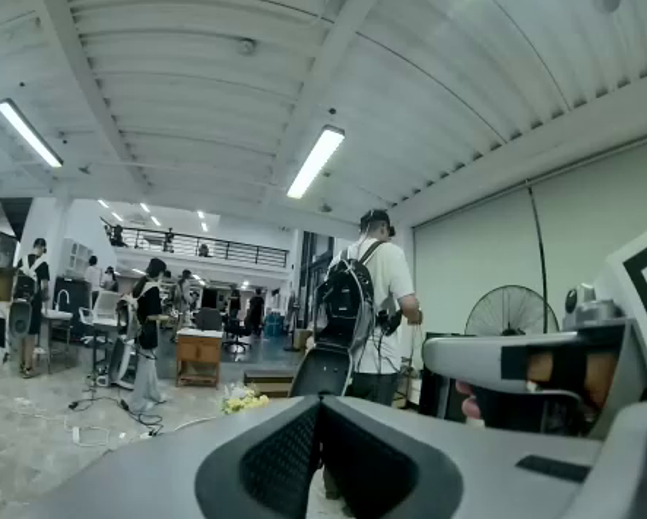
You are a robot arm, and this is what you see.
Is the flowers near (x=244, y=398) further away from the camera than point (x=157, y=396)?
no
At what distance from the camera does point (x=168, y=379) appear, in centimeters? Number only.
240.2
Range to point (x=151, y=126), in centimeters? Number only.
175.3
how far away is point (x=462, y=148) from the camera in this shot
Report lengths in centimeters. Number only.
201.2
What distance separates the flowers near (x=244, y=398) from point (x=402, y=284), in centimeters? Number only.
92.2
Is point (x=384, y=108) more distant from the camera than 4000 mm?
no
